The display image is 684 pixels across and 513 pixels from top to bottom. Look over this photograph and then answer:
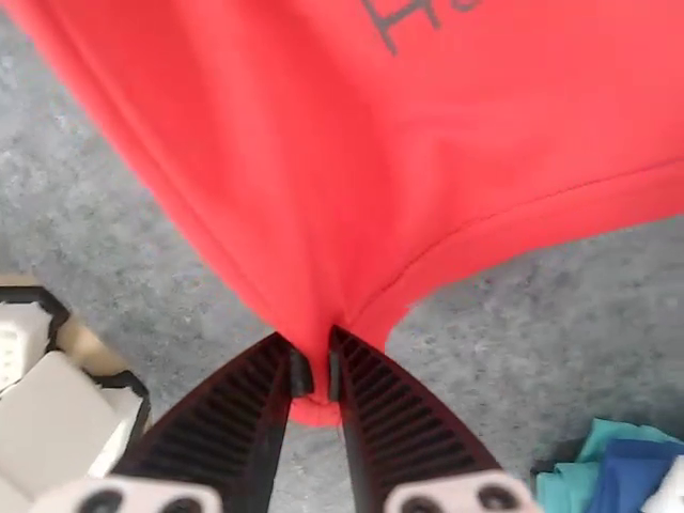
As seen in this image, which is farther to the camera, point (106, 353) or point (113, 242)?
point (106, 353)

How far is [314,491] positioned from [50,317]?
153 millimetres

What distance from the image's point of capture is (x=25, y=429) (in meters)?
0.165

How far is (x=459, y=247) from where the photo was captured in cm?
16.3

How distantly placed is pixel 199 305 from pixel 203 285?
0.034 feet

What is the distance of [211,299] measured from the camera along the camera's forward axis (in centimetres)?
19.9

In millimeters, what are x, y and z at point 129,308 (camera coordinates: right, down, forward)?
(-94, 22, 205)

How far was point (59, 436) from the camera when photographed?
6.86 inches

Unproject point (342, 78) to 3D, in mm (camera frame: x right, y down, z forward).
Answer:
(-3, -53, 142)

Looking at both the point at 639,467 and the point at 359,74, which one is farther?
the point at 639,467

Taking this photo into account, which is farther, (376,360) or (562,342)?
(562,342)

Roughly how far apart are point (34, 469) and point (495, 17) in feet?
0.669

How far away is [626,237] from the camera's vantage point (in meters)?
0.166

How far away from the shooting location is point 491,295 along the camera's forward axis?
18.4 centimetres

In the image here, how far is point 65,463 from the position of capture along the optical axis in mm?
173

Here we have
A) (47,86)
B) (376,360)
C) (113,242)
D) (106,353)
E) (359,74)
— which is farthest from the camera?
(106,353)

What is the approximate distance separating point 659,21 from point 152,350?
0.717ft

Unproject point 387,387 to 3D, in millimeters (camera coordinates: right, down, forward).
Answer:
(8, 29, 105)

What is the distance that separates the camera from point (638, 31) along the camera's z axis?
13.1 centimetres

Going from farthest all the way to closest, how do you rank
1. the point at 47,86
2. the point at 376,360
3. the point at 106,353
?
the point at 106,353
the point at 47,86
the point at 376,360

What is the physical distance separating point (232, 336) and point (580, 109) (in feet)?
0.510

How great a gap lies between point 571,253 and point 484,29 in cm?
8.3

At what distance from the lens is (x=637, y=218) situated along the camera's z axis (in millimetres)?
158
